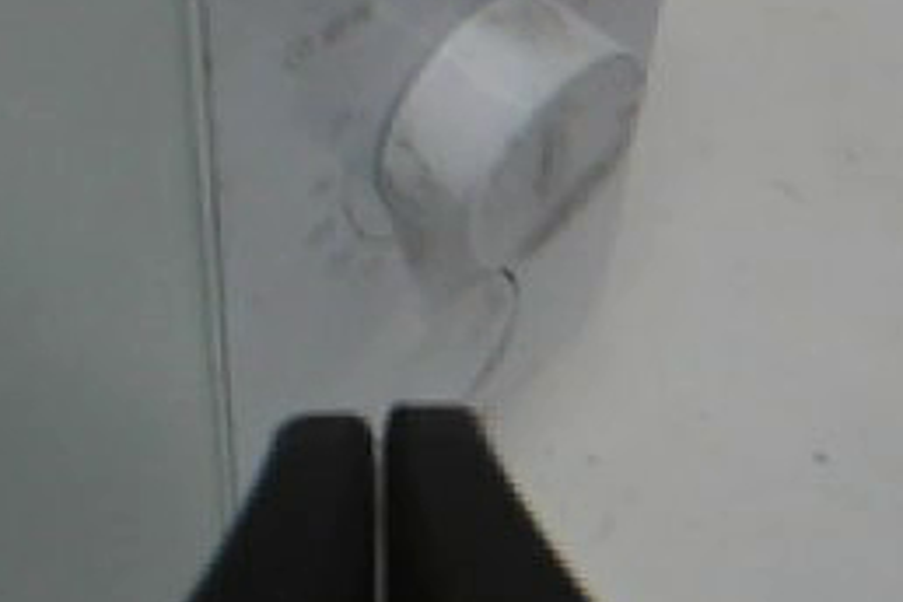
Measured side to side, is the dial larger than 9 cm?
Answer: no
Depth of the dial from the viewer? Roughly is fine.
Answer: 24 cm
